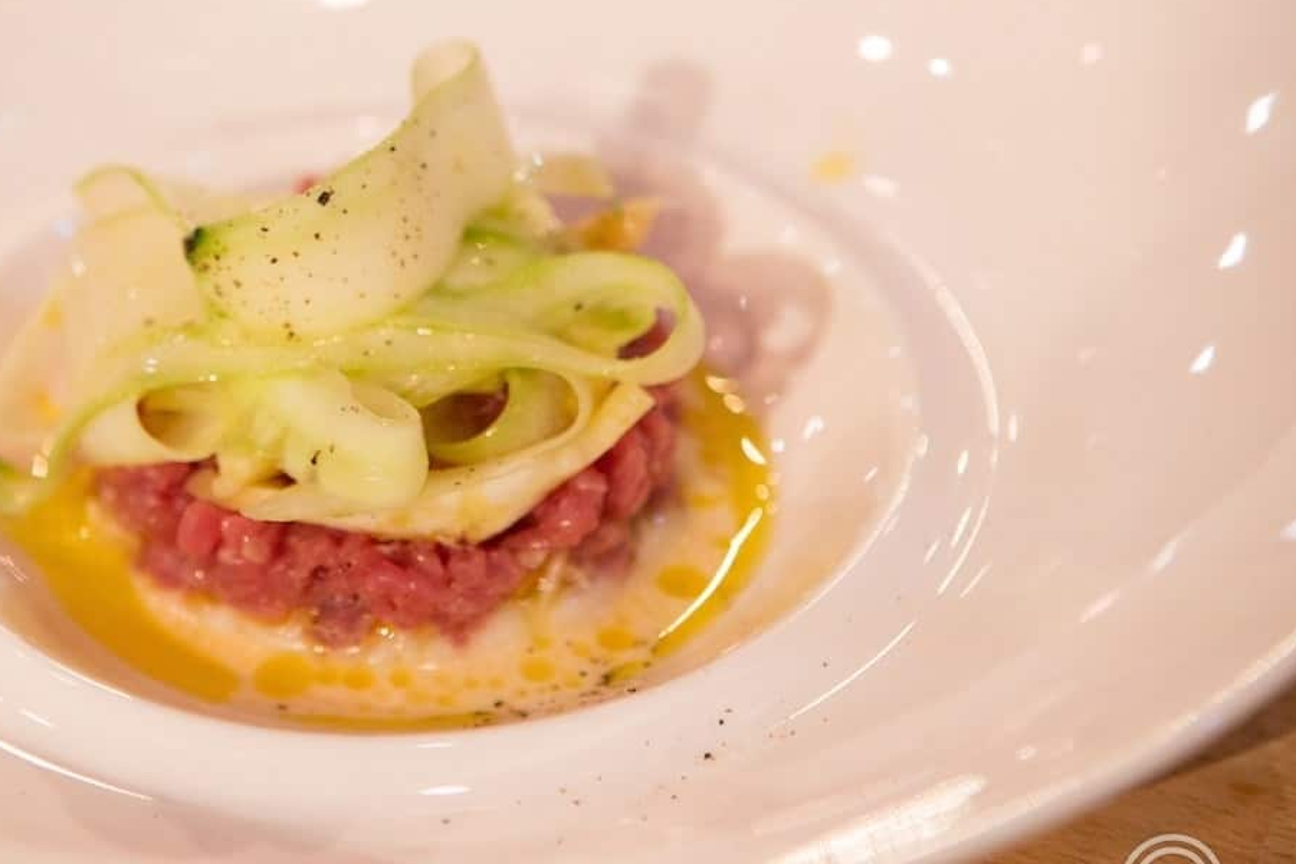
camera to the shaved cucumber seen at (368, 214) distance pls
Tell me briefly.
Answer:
27.8cm or so.
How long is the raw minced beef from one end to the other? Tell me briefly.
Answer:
Roughly 7.4cm.
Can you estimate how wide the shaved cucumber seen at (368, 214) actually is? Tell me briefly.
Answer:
Maybe 1.9cm.
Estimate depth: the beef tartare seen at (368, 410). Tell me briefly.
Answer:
Depth: 27.9cm.
